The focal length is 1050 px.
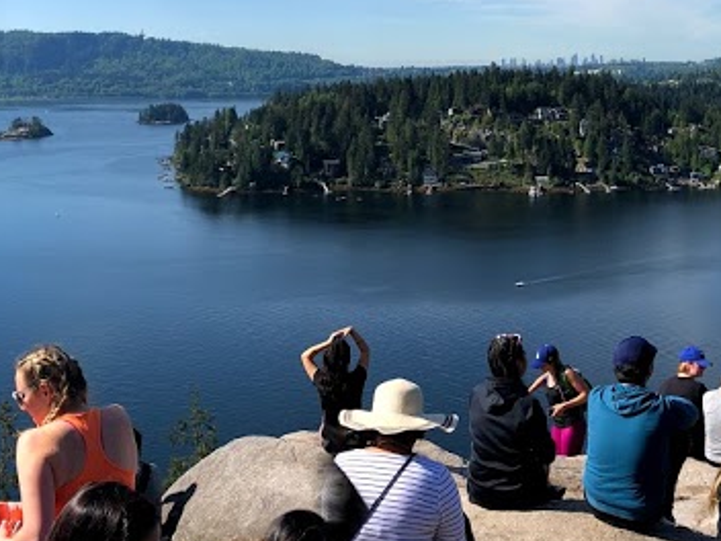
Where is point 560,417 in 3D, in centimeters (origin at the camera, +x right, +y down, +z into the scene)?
(176, 126, 912)

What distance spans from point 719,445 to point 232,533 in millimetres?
4281

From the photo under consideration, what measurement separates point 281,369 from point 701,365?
4049 cm

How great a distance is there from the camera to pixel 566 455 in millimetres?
10709

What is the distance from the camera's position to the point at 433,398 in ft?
147

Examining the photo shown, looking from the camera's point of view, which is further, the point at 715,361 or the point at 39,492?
the point at 715,361

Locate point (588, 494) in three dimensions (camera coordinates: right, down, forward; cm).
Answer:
(158, 152, 719)

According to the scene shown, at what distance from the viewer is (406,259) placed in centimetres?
7771

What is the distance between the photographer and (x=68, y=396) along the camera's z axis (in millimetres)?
4874

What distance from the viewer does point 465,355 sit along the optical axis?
5093cm

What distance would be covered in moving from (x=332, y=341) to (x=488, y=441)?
1.36 m

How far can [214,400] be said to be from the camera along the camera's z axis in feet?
147

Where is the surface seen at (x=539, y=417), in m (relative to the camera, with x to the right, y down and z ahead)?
(1.26, 1.01, 7.31)

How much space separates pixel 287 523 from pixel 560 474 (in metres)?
7.05

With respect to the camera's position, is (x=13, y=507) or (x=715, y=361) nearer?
(x=13, y=507)

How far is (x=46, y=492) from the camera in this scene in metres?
4.68

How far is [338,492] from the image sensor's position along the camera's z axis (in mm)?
4531

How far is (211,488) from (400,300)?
5446 cm

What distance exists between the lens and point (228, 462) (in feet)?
29.6

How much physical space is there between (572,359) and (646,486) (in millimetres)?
42626
